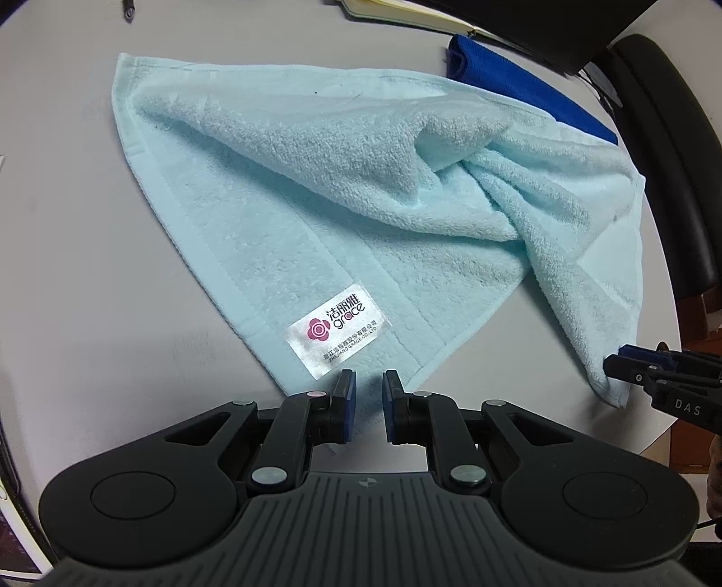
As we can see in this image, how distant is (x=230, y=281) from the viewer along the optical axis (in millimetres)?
164

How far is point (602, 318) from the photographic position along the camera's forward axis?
0.231 metres

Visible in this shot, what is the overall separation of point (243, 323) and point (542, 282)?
187 mm

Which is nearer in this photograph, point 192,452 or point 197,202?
point 192,452

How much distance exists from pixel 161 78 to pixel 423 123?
194 mm

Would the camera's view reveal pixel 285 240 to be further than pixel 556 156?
No

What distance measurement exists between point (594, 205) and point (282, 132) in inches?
10.68

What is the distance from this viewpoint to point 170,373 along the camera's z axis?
146mm

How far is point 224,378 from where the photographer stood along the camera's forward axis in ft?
0.506

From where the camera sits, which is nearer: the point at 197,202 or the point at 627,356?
the point at 197,202

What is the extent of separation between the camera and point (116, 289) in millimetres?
144

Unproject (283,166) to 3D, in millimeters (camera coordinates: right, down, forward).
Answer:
(-42, -65, 155)

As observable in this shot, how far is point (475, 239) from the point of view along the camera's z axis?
0.676ft

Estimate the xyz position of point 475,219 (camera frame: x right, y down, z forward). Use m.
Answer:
(0.063, -0.046, 0.190)

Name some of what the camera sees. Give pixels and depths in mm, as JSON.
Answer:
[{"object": "light blue towel", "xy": [316, 181], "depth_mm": 159}, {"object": "white label", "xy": [338, 335], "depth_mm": 175}]

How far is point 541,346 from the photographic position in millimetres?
216

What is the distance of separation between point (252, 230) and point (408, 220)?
84mm

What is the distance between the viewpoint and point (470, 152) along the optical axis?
184mm
